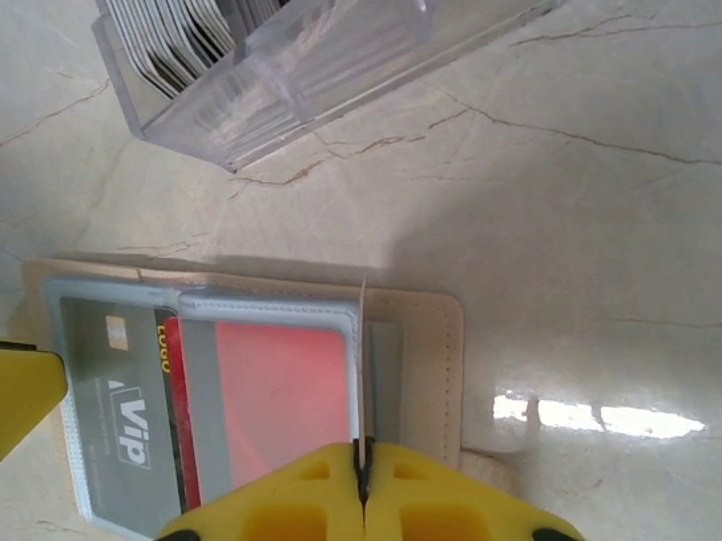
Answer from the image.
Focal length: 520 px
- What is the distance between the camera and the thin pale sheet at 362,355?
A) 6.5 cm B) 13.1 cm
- B
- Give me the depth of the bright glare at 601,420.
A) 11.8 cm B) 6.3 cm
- A
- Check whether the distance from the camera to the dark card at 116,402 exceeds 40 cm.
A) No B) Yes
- A
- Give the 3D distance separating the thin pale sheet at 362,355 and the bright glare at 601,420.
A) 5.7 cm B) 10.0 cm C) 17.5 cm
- A
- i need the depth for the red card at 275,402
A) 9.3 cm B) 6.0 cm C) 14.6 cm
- C
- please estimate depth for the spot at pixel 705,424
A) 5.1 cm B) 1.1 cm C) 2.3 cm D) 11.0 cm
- D
